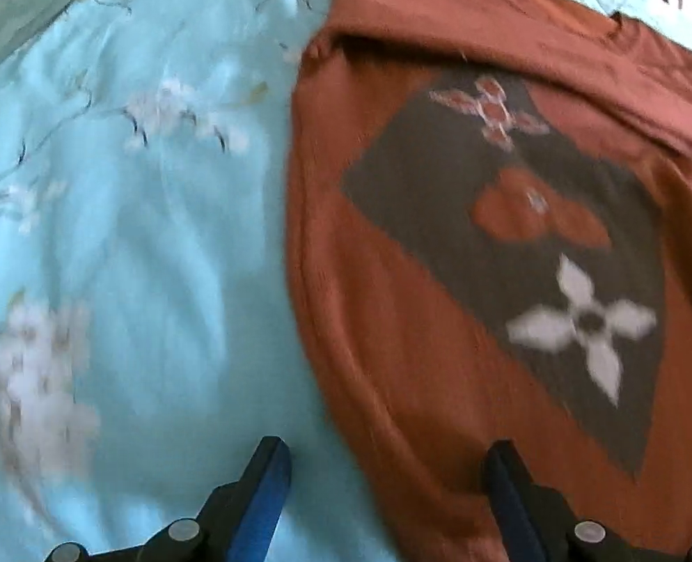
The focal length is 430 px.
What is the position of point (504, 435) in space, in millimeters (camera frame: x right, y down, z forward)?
(51, 49, 125)

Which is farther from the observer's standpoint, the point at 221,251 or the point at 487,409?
the point at 221,251

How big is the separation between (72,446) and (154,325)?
5.2 centimetres

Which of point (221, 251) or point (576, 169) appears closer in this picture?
point (221, 251)

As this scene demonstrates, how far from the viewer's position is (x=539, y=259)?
6.39 inches

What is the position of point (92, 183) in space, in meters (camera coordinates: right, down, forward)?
(-0.123, -0.051, 0.179)

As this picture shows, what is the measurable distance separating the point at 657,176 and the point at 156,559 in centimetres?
28.8

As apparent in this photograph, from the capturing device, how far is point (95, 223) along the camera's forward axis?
0.540 feet

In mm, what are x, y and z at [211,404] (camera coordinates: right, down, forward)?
(-42, 37, 126)

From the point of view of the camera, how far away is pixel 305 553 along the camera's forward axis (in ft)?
0.35

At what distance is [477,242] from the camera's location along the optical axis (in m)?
0.16

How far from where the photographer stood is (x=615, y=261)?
0.547 ft

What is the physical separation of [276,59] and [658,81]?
362 mm

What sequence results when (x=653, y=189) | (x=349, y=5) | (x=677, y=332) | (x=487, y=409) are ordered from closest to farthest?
(x=487, y=409)
(x=677, y=332)
(x=653, y=189)
(x=349, y=5)

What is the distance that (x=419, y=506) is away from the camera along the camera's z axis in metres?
0.11

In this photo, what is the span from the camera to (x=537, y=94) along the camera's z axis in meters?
0.23

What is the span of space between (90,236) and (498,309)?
168 millimetres

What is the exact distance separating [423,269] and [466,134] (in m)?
0.09

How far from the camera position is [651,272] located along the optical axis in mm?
167

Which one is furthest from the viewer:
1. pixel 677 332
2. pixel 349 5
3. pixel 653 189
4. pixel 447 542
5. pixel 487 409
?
pixel 349 5

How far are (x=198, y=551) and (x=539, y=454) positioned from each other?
0.357 feet

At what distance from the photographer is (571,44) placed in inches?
11.37

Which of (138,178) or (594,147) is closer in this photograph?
(138,178)
